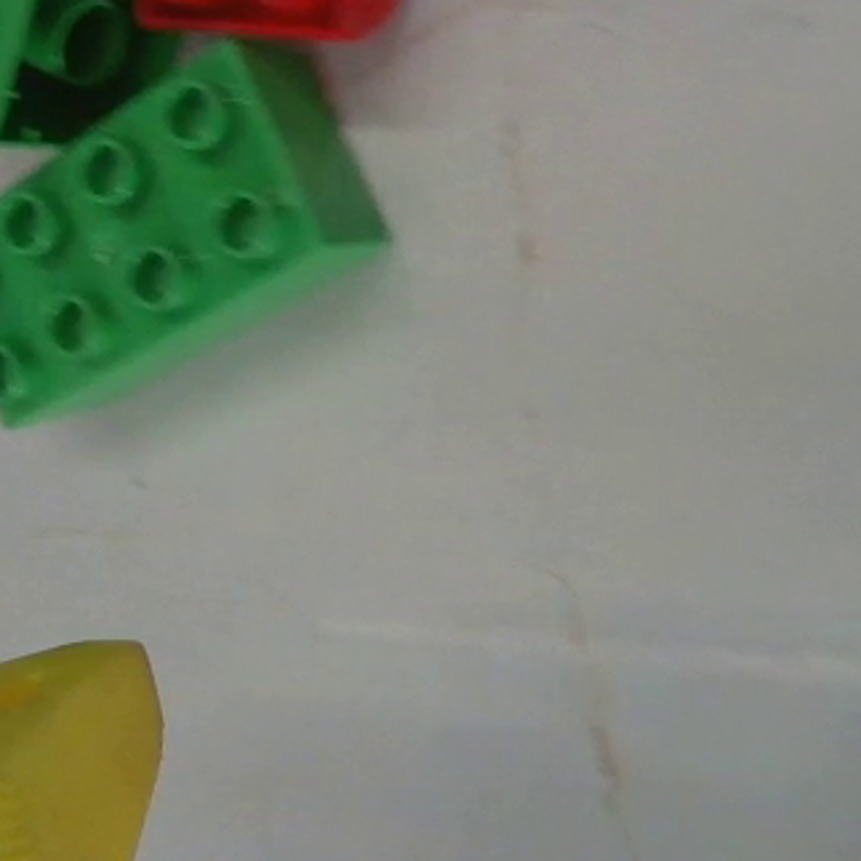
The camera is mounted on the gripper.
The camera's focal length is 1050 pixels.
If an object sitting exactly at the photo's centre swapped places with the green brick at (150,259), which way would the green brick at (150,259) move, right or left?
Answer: right
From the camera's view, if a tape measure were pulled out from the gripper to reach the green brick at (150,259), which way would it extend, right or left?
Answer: left
